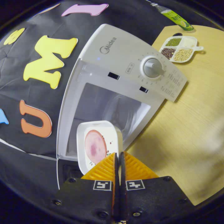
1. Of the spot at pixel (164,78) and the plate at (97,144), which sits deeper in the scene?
the plate at (97,144)
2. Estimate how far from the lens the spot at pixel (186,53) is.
about 7.4 inches
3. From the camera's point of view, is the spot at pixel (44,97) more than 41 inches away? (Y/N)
N
